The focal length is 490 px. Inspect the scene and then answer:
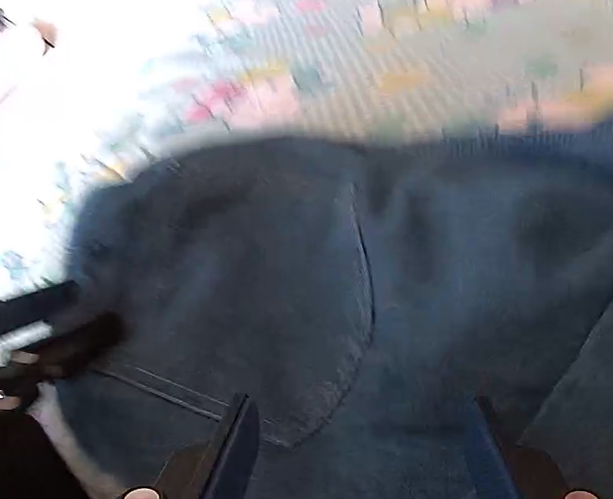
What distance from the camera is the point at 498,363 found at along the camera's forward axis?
142 mm

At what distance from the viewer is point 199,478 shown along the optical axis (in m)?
0.082

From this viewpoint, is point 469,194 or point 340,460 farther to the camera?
point 469,194

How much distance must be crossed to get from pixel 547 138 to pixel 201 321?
15.7 cm

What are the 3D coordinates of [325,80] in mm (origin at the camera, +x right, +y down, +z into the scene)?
(11, -116, 318)

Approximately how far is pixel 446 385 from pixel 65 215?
0.320 meters

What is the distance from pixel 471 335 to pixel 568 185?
66mm

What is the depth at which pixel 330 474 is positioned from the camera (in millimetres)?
145

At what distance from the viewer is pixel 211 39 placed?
1.495ft

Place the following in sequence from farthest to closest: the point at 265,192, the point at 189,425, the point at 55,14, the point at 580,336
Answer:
the point at 55,14
the point at 265,192
the point at 189,425
the point at 580,336

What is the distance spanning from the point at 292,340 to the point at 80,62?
69.5cm

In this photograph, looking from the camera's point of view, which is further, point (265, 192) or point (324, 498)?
point (265, 192)

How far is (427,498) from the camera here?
0.128 m

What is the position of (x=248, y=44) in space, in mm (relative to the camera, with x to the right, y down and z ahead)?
(-56, -185, 409)

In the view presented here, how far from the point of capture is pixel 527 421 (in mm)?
126

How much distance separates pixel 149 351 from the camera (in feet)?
0.610

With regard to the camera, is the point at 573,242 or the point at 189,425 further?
the point at 189,425

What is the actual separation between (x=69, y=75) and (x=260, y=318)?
662 mm

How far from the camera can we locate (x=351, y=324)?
173 mm

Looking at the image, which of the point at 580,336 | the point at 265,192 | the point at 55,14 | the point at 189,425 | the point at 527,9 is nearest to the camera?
the point at 580,336

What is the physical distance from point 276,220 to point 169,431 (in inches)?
3.80

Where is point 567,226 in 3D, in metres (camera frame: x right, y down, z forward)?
(0.088, -0.009, 0.147)

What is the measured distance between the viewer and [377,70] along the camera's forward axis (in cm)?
30.0
